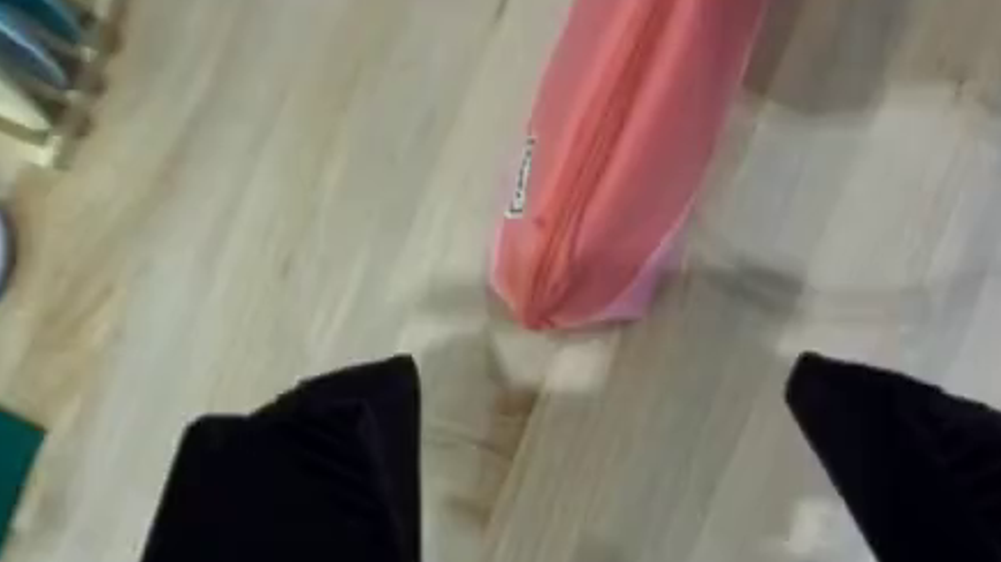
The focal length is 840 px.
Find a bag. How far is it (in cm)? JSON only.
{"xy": [608, 150], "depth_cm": 32.2}
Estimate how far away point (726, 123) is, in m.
0.395
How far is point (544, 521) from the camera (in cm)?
40.1
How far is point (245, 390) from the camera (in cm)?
43.8
